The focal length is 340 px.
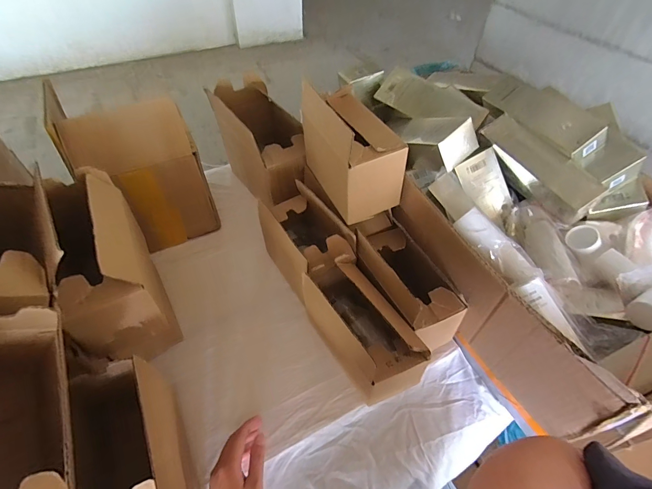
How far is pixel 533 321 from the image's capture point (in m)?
0.39

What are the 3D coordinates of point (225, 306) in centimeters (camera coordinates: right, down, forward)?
(-18.8, 11.6, 63.9)

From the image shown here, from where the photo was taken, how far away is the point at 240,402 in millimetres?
528

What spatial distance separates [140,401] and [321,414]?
254 mm

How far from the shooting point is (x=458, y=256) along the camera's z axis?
471mm

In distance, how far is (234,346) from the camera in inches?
23.15

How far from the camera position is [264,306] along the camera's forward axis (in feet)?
2.08

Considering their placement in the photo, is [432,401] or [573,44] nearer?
[432,401]

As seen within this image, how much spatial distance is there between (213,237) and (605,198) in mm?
715

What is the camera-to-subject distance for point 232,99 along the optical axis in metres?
0.75

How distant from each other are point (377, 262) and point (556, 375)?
25.5 centimetres

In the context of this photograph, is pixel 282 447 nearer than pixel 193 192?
Yes

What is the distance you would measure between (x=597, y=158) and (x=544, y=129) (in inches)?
3.33

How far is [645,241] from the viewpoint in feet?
1.62

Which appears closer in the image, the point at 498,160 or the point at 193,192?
the point at 498,160

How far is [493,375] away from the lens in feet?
1.70

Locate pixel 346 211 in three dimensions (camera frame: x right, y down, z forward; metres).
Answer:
(0.032, -0.052, 0.528)

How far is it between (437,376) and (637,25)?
2.457ft

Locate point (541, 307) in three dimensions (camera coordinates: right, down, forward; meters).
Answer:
(0.264, 0.077, 0.418)

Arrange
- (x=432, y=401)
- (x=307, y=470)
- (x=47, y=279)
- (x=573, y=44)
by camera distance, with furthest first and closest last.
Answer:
(x=573, y=44) > (x=432, y=401) > (x=307, y=470) > (x=47, y=279)

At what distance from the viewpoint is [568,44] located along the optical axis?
0.73 m

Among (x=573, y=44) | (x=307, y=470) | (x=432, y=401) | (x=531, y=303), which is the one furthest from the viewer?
(x=573, y=44)

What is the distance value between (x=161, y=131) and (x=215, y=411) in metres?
0.46
